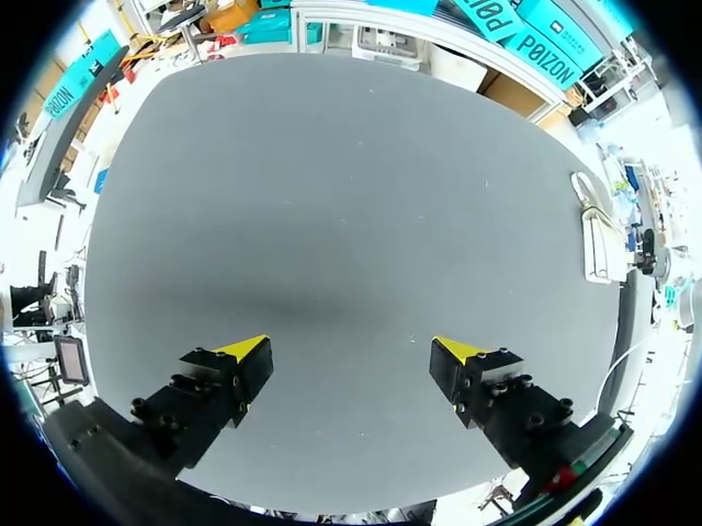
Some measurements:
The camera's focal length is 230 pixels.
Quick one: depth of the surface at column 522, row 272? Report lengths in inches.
9.8 inches.

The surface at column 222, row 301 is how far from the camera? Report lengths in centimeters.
20.4 centimeters, roughly.

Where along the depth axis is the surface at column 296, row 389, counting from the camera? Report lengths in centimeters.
20.3 centimeters from the camera.

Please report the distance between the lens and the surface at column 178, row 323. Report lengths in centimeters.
I'd estimate 19.5 centimeters.

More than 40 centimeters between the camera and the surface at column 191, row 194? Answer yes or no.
no

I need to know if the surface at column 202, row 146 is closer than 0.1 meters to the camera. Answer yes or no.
no

